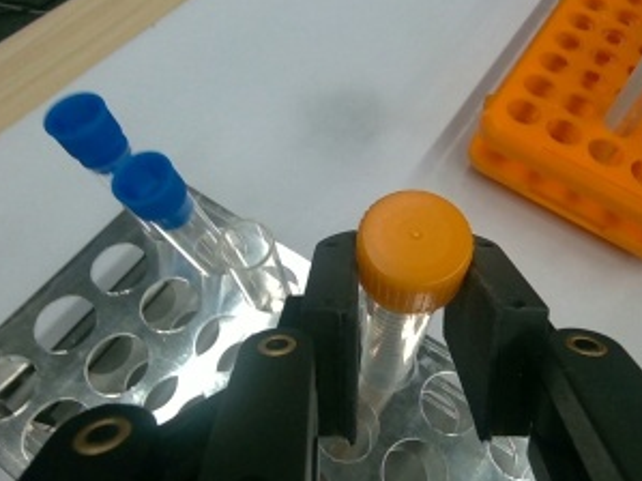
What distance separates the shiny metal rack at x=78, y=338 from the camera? It's 15.5 cm away.
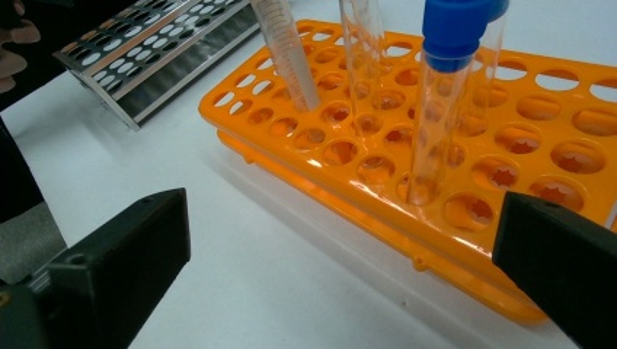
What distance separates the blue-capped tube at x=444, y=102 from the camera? It's 9.6 cm away.
